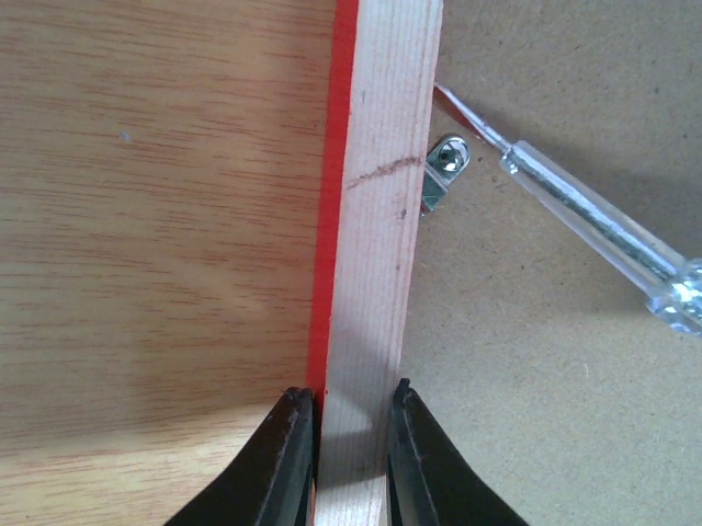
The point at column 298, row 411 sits 8.1 centimetres from the camera.
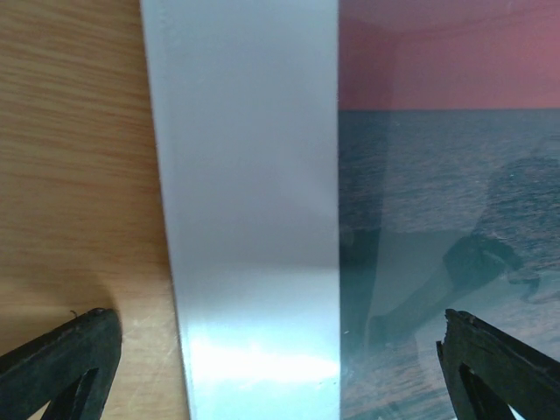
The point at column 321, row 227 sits 10.8 centimetres from the camera.
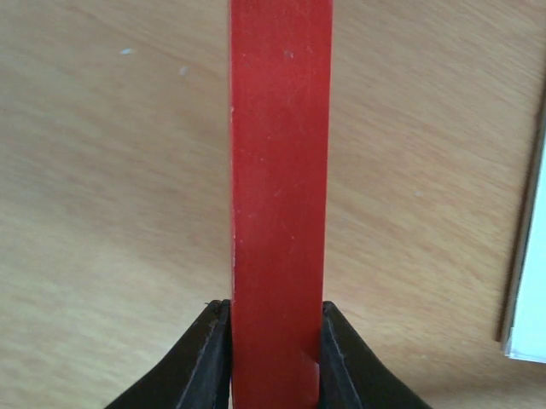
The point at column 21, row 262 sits 14.4 centimetres from the camera.
